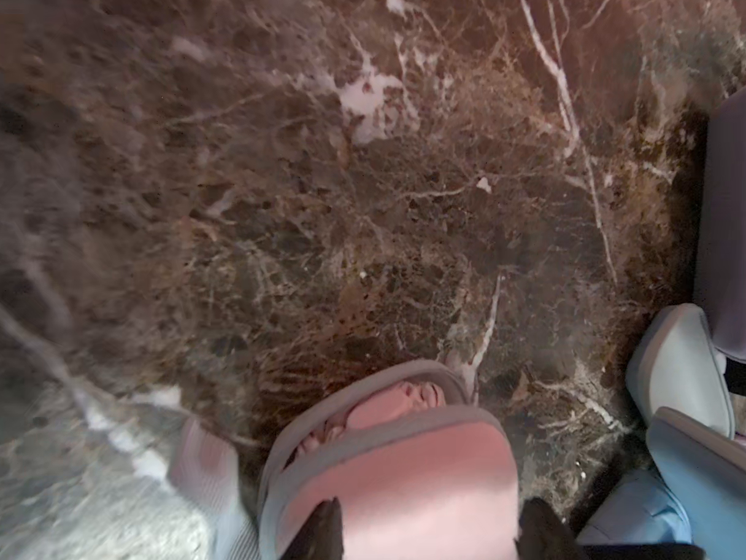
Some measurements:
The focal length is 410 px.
### Along the approach direction, how far is the blue sleeve at (732,501) past the fingertips? Answer in a sentence.
The blue sleeve at (732,501) is 86 mm ahead.

### Please say if the blue sleeve at (732,501) is on the left or right of the tool. Tell me briefly.
Right, that's it.

